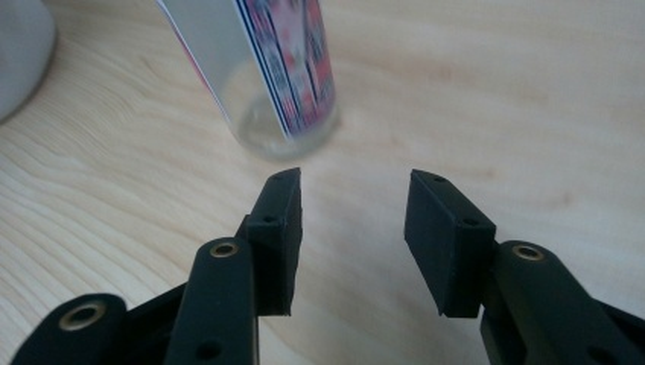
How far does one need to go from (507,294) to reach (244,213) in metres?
0.137

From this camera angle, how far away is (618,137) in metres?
0.164

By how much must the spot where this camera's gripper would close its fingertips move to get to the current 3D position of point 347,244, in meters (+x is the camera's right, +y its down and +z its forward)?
(0.004, 0.021, 0.046)

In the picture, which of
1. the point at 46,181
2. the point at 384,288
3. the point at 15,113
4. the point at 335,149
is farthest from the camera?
the point at 15,113

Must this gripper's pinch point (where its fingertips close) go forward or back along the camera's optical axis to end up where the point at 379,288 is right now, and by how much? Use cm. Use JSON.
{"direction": "forward", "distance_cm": 3.3}

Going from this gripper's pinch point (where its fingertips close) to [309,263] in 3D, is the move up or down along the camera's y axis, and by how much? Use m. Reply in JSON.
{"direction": "down", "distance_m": 0.030}

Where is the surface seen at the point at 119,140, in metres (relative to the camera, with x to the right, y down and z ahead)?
(-0.137, -0.029, 0.222)

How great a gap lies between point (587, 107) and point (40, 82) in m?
0.393

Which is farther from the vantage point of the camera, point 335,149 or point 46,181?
point 46,181

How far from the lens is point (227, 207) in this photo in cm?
18.0

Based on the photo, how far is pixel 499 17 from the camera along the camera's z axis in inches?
8.89

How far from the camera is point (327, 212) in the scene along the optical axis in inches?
6.64

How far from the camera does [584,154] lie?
0.162 metres

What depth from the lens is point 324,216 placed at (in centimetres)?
16.8

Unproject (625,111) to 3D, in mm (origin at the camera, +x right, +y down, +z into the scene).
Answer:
(159, -37, 171)

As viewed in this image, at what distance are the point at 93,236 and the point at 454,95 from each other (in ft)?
0.732

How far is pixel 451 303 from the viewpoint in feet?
0.262

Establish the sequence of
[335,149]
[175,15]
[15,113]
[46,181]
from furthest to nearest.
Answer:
[15,113], [46,181], [335,149], [175,15]

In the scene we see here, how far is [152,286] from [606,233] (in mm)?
210

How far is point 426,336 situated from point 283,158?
0.373 feet

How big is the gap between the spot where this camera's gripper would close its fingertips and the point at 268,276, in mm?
43

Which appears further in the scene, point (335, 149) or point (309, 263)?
point (335, 149)

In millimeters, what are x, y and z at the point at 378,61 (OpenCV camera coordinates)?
(38, -82, 222)

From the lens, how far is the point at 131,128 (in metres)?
0.227

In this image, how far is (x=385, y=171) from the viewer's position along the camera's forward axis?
0.576ft

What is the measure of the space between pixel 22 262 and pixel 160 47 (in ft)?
0.605

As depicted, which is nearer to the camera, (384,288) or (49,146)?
(384,288)
